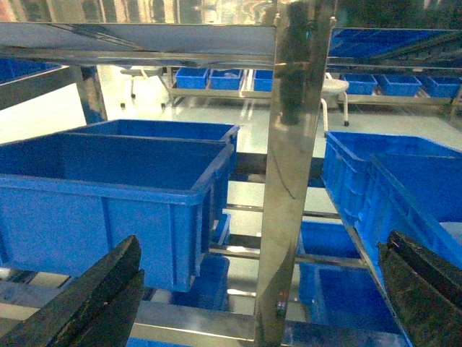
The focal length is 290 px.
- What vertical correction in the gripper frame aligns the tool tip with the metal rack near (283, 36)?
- Move 2.1 in up.
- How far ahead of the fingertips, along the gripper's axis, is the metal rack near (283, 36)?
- The metal rack near (283, 36): 6.2 in.
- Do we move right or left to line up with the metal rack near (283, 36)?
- Confirmed: right.
